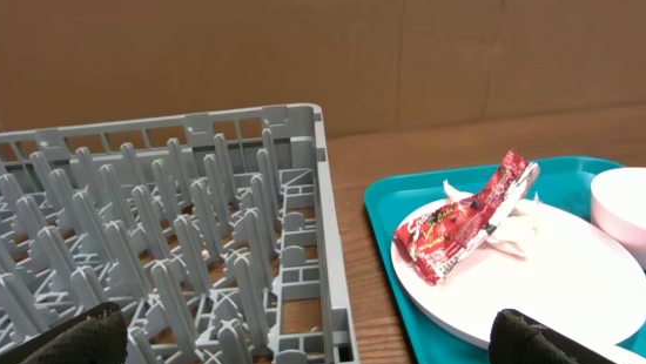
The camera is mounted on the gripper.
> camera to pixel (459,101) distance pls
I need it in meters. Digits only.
0.614
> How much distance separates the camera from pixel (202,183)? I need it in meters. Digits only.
0.346
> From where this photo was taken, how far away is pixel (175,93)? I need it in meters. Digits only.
0.569
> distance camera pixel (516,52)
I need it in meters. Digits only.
0.584
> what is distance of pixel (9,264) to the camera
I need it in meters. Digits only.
0.306
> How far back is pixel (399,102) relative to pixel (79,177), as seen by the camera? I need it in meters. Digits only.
0.171
